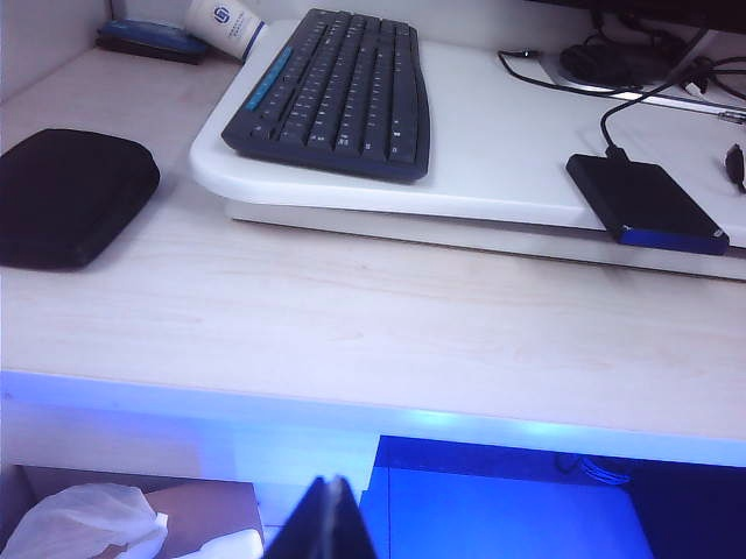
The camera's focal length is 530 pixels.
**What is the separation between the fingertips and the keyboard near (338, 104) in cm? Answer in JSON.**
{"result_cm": 41.4}

